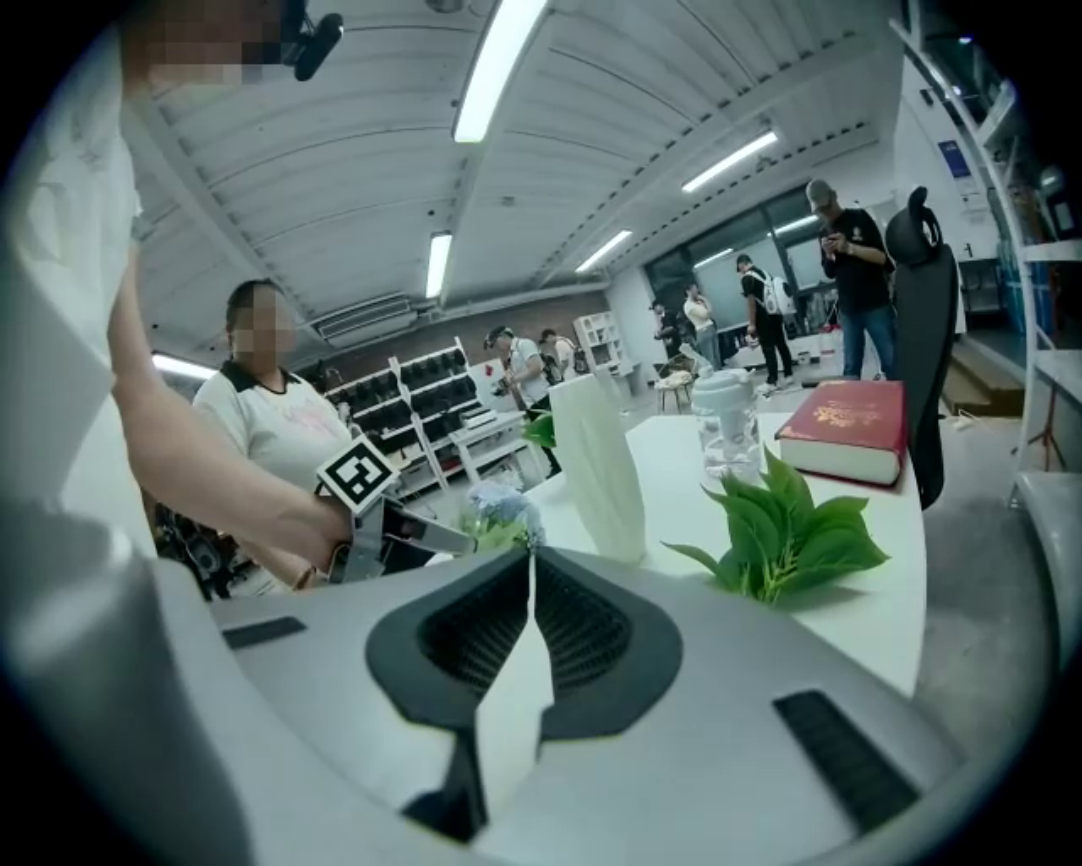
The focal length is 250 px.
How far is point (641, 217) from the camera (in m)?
3.17
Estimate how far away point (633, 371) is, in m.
4.92
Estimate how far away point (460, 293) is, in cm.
386.9
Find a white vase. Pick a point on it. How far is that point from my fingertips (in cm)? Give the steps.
Where the fingertips would meet: pixel (522, 546), depth ≈ 10.7 cm
White vase: pixel (592, 443), depth ≈ 22.5 cm
Ahead = object depth - fingertip depth = 22.5 - 10.7 = 11.8 cm
Right of the fingertips ≈ 5.6 cm
Down from the fingertips ≈ -3.7 cm
Straight-line distance = √(ahead² + right² + down²) = √(11.8² + 5.6² + (-3.7)²) = 13.6 cm
